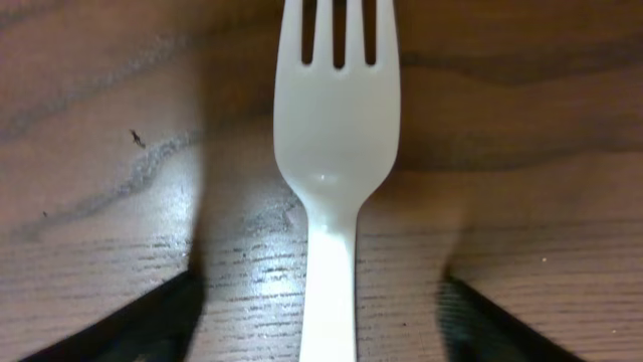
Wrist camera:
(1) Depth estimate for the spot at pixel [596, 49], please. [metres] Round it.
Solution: approx. 0.07 metres
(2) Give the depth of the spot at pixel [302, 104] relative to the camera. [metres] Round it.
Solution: approx. 0.07 metres
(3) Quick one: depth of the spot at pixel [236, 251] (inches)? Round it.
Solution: approx. 4 inches
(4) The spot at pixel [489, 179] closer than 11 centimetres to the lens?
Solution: yes
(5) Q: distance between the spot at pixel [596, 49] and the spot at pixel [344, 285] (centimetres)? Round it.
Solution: approx. 8 centimetres
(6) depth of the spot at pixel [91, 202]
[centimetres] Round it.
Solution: approx. 9 centimetres
